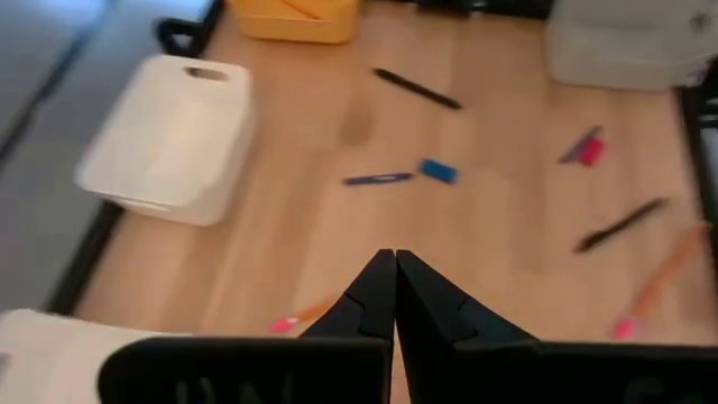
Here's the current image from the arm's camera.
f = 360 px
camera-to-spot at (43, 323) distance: 34.4 cm
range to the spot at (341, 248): 43.7 cm
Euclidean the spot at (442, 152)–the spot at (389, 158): 7.2 cm
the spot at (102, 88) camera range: 159.6 cm
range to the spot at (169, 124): 50.6 cm
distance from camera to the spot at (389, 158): 48.8 cm
